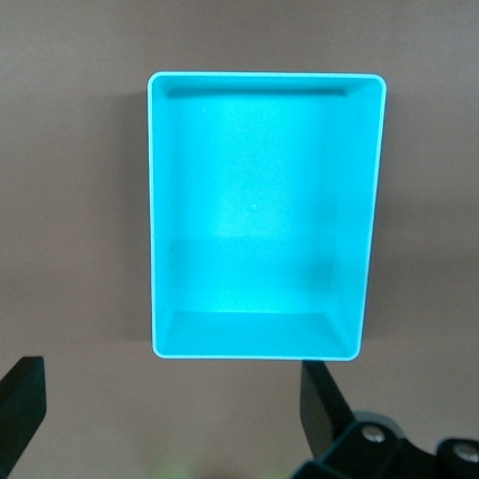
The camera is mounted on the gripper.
In this image, how far are the gripper's fingertips from the empty bin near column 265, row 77?
The gap is 341 mm.
